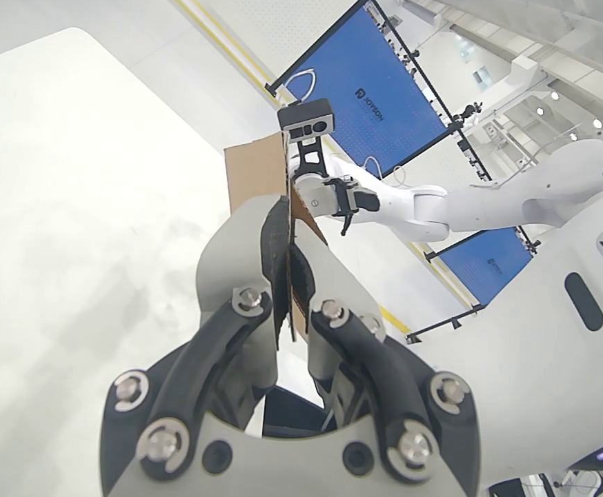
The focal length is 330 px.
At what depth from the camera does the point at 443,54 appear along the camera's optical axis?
18.214 feet

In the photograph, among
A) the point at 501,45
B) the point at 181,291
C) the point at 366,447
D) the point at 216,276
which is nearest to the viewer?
the point at 366,447

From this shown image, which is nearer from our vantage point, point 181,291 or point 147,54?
point 181,291

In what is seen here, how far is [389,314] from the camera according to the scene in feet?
8.80

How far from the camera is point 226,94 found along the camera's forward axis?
7.493ft

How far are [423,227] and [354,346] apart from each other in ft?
1.89

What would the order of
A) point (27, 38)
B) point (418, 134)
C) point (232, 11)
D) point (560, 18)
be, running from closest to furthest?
point (27, 38) → point (232, 11) → point (418, 134) → point (560, 18)

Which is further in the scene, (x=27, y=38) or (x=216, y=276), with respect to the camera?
(x=27, y=38)

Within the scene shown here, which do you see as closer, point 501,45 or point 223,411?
point 223,411

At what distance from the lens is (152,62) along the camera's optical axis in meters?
1.77

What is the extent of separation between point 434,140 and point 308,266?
363.9 centimetres

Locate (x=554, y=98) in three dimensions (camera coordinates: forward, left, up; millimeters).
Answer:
(5292, -4253, 2510)

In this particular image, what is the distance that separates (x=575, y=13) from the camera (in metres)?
4.59

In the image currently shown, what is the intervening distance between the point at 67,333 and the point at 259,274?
36.3 centimetres

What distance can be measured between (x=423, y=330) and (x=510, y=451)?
8.290ft

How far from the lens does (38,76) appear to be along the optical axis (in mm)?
457

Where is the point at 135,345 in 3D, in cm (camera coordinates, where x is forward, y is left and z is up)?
(40.8, 20.6, -12.0)

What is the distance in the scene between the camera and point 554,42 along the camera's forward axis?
200.23 inches

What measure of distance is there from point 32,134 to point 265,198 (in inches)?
18.73

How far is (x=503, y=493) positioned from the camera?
6.789ft

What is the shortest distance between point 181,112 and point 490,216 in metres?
1.71

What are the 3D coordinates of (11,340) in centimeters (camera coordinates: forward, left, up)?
(30.7, 28.4, -9.1)

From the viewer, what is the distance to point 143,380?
7.4cm
